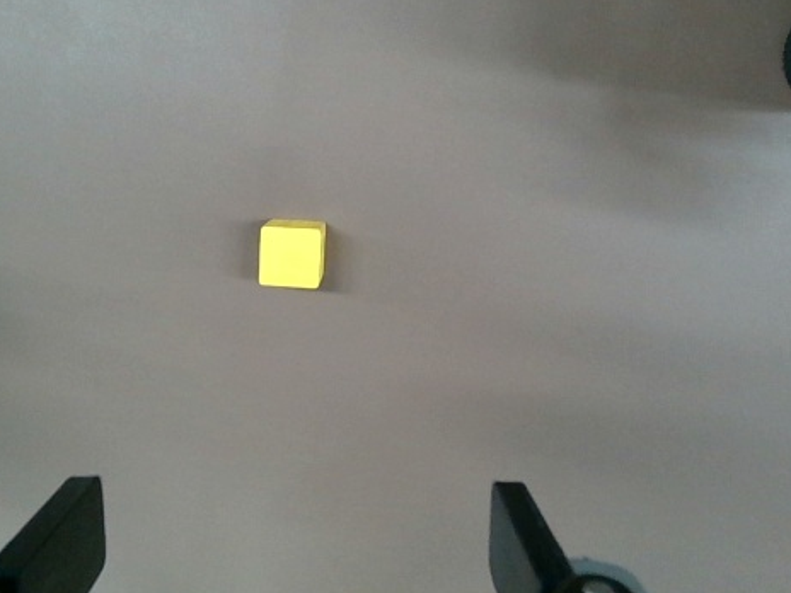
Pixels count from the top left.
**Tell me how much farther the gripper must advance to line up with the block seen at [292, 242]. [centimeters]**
37.8 cm forward.

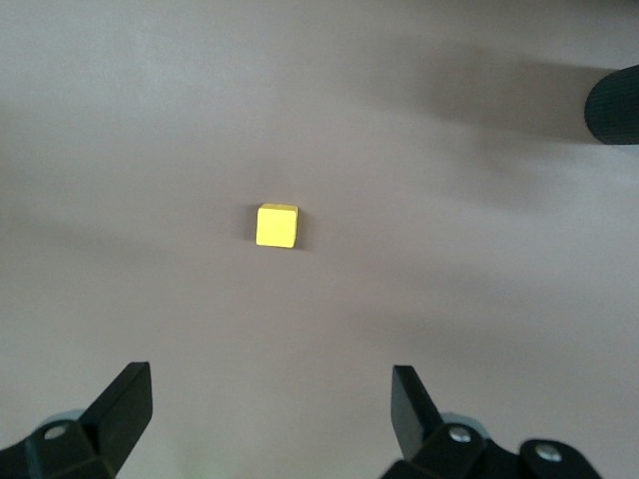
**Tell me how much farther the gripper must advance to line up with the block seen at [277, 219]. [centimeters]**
37.7 cm forward.

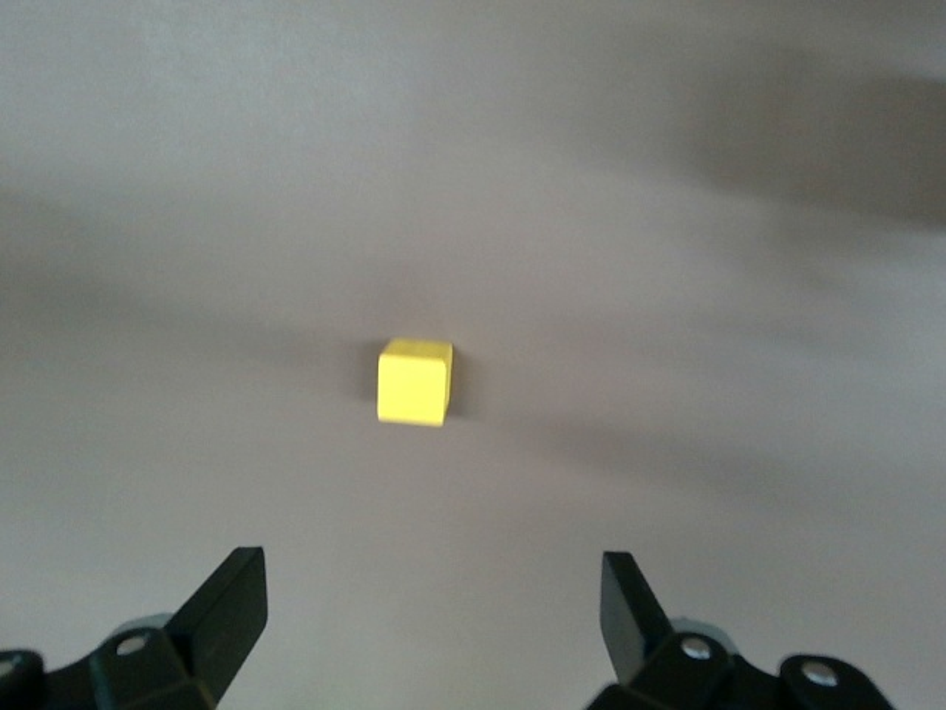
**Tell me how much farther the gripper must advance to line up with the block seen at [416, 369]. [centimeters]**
25.5 cm forward.

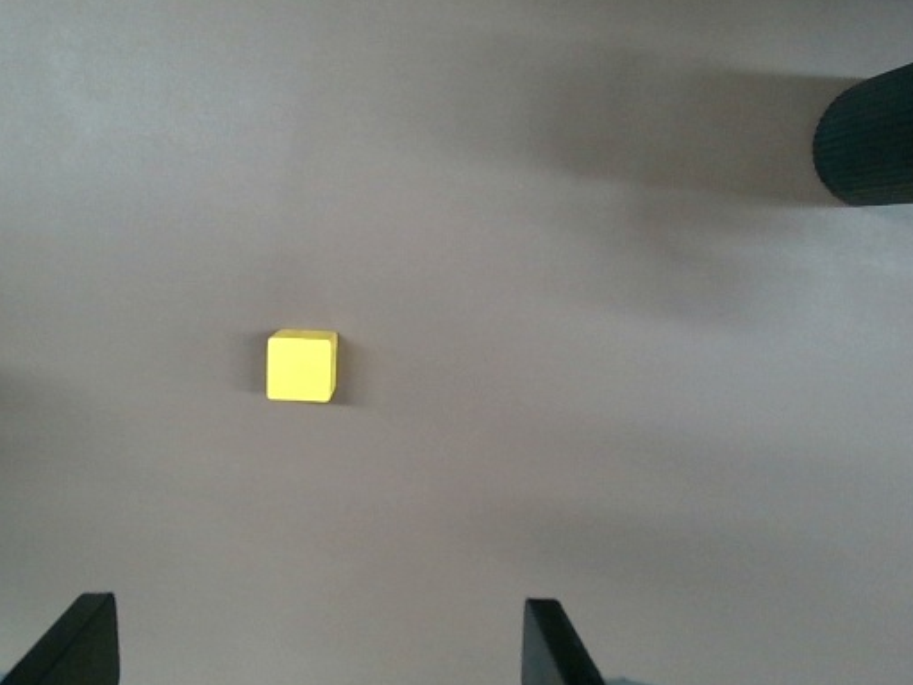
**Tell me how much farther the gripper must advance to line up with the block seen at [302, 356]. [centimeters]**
37.7 cm forward.

